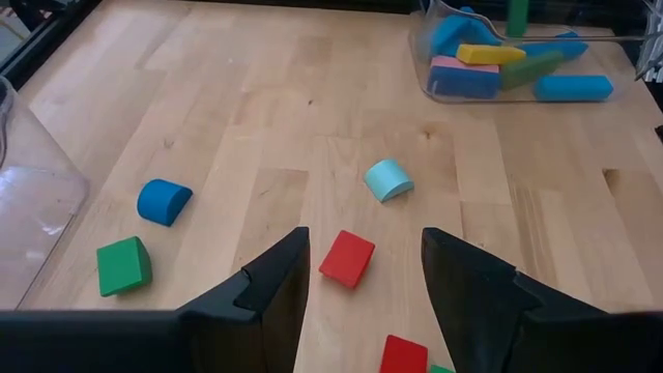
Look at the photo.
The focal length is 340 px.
does the red block seen at (344, 265) fall within 6 centimetres of gripper tips
No
does the green cube seen at (122, 258) fall within 30 centimetres of gripper tips
Yes
